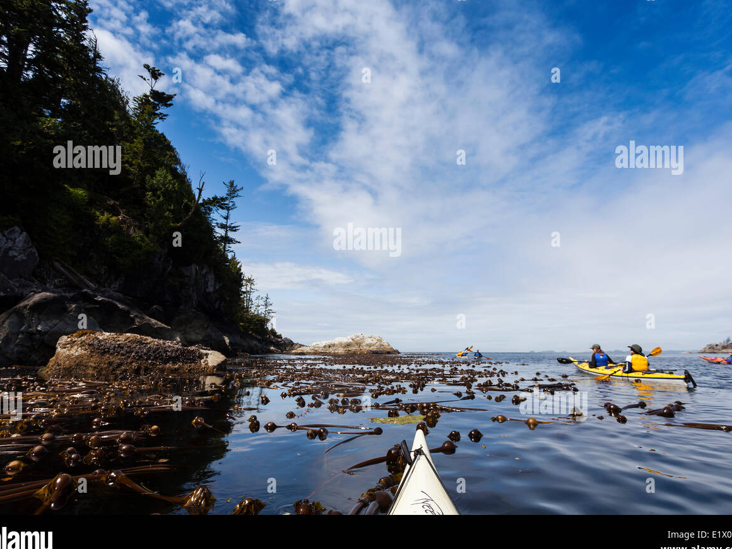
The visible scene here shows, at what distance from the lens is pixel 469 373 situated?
2486 cm

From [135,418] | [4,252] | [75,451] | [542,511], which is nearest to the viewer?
[542,511]

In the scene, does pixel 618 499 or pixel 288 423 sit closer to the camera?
pixel 618 499

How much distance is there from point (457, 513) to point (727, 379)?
121ft

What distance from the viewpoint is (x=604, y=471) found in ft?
17.3

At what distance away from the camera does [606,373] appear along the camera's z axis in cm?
2394

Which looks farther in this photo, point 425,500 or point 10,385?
point 10,385

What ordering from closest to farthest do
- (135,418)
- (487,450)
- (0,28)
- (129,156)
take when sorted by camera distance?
1. (487,450)
2. (135,418)
3. (0,28)
4. (129,156)

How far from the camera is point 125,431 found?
20.2ft

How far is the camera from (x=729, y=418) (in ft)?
34.5

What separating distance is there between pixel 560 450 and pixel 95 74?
50291mm

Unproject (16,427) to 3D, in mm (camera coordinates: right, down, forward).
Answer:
(-6996, 3042, 6441)

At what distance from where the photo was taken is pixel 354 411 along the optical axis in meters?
10.1

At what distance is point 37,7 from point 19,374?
33022 mm

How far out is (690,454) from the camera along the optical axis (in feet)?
21.0

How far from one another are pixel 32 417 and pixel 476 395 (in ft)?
48.3

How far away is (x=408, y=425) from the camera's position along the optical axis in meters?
8.49

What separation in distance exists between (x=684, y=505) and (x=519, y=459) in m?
2.18

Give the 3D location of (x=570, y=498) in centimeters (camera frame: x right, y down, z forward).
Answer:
(271, 294, 424)

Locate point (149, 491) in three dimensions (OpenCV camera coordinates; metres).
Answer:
(-2.58, 2.58, 3.84)

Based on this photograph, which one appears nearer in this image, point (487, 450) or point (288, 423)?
point (487, 450)

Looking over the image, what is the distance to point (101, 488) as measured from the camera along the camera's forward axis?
4010 mm

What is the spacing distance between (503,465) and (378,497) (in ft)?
9.45
